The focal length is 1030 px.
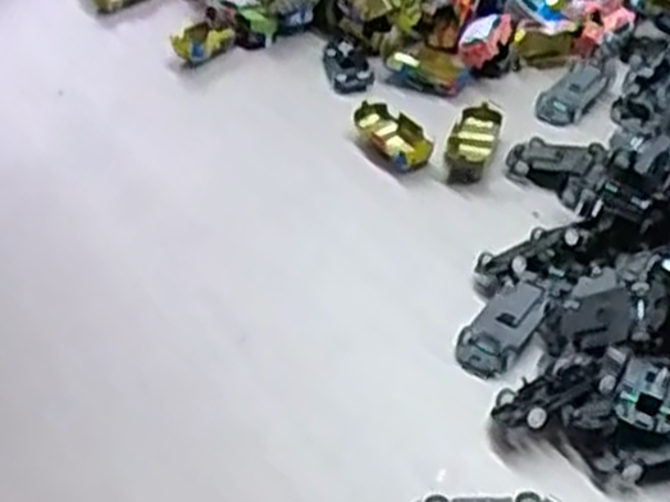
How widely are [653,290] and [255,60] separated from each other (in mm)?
369

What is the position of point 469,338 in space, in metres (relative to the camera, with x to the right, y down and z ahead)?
(0.066, 0.043, 0.498)

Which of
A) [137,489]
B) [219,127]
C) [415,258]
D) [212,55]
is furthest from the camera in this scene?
[212,55]

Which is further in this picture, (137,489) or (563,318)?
(563,318)

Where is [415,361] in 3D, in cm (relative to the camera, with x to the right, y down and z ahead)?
(4.0, 5.5, 50.4)

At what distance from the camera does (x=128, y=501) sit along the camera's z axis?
43.4 cm

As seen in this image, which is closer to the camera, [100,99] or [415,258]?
[415,258]

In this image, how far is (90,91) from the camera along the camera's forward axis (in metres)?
0.69

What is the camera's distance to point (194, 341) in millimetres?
507

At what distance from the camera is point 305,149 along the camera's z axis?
652 millimetres

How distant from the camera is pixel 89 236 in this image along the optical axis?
54.8 cm

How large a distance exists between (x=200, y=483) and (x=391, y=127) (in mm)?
285

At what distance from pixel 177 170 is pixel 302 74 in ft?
0.47

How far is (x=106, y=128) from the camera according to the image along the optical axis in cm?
64.1

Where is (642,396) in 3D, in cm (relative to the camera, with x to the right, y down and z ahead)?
(13.4, 6.4, 44.3)

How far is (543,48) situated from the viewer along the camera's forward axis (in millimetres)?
695

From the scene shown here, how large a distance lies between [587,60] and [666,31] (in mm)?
71

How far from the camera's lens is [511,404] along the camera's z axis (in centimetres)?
46.4

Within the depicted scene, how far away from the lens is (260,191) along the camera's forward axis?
614 mm

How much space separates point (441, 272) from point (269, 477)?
0.527 feet

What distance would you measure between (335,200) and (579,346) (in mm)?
187

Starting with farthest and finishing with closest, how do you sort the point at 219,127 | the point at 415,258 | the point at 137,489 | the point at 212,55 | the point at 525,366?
the point at 212,55, the point at 219,127, the point at 415,258, the point at 525,366, the point at 137,489
